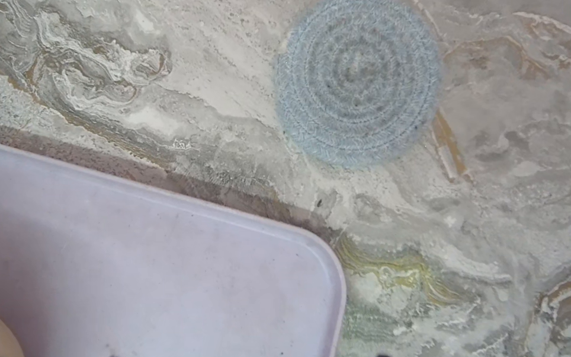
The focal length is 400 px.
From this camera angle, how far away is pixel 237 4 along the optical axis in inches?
10.33

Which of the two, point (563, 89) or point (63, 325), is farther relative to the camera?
point (563, 89)

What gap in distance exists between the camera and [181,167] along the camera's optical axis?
255 mm

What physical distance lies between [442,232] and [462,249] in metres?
0.015

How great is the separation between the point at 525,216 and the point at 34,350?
314 millimetres

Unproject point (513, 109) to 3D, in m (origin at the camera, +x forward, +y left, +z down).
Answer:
(0.265, -0.140, -0.041)

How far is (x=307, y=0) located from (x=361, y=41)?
0.148ft

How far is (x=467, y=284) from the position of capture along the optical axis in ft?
0.849

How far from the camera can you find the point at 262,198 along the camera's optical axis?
0.256 meters

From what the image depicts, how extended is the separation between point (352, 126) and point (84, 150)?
17.5 cm

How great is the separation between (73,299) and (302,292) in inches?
5.71

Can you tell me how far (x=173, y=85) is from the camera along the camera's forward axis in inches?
10.14

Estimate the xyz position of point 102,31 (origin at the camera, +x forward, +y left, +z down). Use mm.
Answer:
(257, 126, -95)

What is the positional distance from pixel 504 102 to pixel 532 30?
47 mm

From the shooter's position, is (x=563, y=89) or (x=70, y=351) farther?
(x=563, y=89)

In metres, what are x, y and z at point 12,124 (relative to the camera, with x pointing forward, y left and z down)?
(0.252, 0.187, -0.035)

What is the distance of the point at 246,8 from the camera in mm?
263

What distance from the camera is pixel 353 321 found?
255mm

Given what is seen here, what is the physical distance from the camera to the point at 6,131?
0.824 feet

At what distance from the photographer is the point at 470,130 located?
26.4cm
